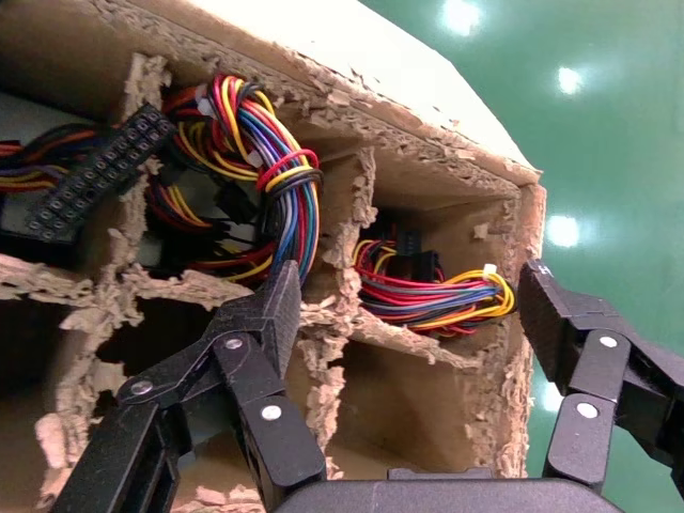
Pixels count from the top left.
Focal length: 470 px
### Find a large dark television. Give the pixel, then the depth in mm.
The camera can't see the large dark television from here.

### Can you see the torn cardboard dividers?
yes

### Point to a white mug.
No white mug in view, so I can't say.

